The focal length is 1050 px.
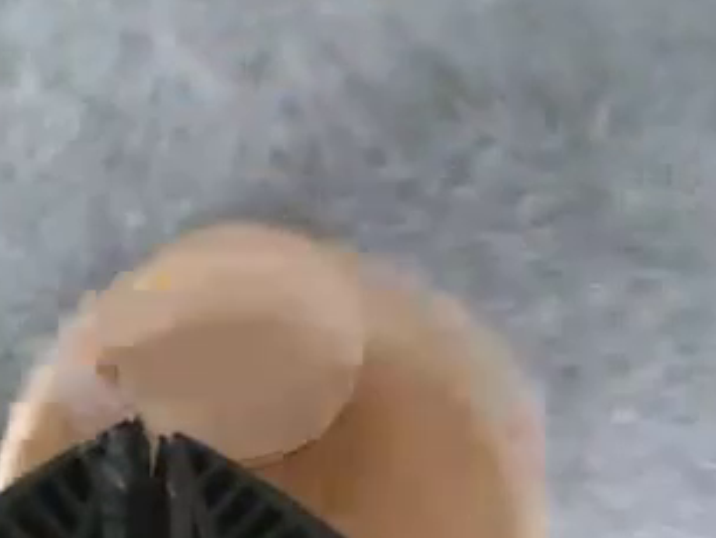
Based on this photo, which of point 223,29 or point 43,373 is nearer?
point 223,29

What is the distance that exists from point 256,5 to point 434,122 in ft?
0.137

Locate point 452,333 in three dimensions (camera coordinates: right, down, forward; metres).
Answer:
(0.020, 0.014, 0.230)

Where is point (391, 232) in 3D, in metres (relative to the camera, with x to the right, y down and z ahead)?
(0.007, -0.007, 0.219)

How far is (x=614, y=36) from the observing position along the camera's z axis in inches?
8.25

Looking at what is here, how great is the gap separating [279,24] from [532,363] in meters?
0.092

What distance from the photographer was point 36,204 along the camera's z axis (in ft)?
0.681

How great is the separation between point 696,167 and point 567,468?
73 millimetres

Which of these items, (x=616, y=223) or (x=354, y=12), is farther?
(x=616, y=223)

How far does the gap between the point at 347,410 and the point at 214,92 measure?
0.073 meters

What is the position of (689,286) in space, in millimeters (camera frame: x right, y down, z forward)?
(69, 4, 233)

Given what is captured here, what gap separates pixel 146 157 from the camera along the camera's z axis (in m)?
0.207

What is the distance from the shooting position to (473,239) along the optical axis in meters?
0.222

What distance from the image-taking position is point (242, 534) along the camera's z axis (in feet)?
0.365

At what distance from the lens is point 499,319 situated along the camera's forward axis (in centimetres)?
23.0

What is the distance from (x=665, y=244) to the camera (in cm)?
22.8

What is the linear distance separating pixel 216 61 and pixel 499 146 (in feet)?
0.193

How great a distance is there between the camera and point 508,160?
21.7cm

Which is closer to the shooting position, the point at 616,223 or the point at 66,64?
the point at 66,64

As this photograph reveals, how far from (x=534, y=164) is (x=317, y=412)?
6.8 cm

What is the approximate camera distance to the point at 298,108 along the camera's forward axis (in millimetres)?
207
